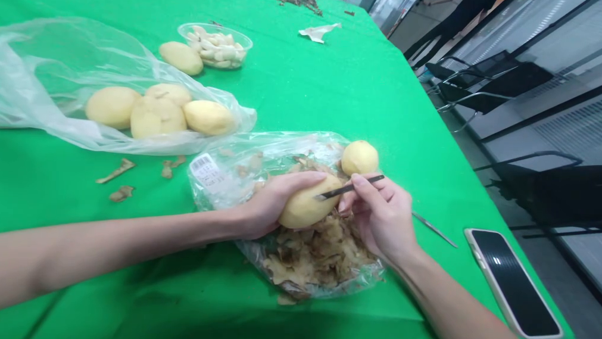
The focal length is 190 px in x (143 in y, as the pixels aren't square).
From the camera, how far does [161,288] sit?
176 mm

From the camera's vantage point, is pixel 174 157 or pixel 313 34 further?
pixel 313 34

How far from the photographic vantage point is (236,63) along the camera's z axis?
38.3cm

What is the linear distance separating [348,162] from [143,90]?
0.325m

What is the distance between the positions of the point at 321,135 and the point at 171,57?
327mm

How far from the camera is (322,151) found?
324 mm

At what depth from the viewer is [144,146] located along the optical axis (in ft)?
0.613

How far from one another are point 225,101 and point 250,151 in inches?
4.30

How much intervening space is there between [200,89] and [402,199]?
0.329 m

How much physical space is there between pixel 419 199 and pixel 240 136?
1.066 feet

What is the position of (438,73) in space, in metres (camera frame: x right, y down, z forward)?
(1.731, -1.600, 2.178)

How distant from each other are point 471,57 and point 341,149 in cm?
576.0

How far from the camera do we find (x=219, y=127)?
0.259 m

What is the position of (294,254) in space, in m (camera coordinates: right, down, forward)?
(-0.006, 0.120, 0.217)

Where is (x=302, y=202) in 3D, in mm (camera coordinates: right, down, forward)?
(2, 40, 182)

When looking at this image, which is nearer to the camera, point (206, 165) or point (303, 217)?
point (303, 217)

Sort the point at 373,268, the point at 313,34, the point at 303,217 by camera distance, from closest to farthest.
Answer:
the point at 303,217, the point at 373,268, the point at 313,34

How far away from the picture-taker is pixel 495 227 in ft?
1.116

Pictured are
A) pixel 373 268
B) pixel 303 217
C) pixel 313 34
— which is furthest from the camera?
pixel 313 34

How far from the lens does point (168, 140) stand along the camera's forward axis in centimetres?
19.9

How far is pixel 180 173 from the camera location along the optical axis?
9.28 inches

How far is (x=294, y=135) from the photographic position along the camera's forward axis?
11.87 inches
